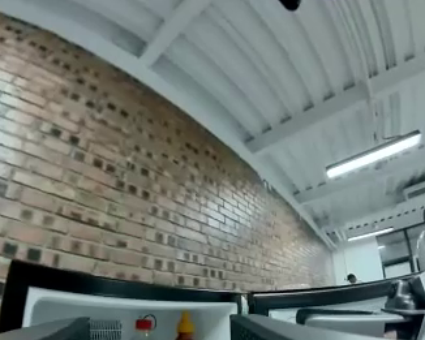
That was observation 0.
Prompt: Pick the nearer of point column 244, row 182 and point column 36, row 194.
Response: point column 36, row 194

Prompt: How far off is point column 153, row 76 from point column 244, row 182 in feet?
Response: 3.9

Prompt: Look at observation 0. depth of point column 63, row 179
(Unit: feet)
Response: 2.0

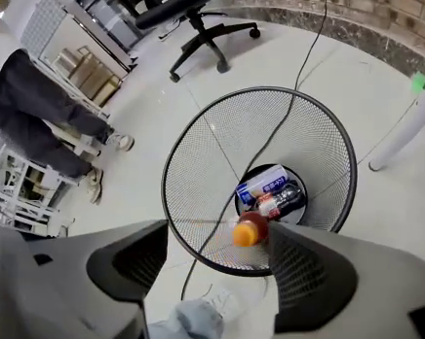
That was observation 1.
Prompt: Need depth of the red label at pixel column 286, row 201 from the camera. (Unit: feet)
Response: 1.1

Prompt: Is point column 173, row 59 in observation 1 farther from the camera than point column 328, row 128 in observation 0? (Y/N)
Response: N

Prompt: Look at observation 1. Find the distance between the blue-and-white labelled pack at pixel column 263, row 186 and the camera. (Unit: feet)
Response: 1.2

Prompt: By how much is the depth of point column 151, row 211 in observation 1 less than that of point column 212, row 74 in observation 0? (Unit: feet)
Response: 4.2

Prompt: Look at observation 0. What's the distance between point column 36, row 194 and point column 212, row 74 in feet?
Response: 5.7

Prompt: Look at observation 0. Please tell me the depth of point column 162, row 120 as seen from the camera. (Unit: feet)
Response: 4.2

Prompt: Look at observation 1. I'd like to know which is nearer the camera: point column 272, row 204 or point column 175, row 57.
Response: point column 272, row 204

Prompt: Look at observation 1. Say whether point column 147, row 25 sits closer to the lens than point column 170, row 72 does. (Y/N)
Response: Y

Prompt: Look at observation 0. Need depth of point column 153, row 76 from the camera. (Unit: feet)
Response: 4.8

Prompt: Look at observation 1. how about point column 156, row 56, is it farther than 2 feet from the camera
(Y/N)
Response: Y

